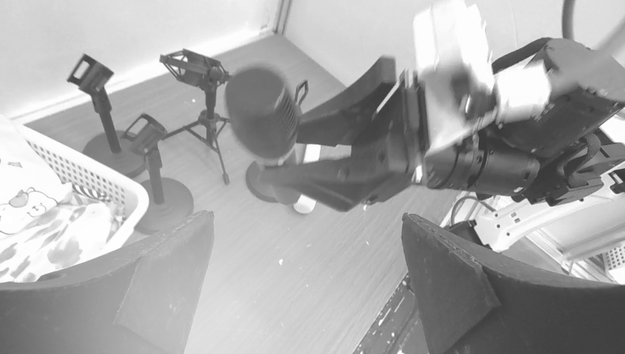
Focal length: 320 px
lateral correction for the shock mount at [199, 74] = left: 14.3 cm
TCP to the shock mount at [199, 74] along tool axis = 28.3 cm
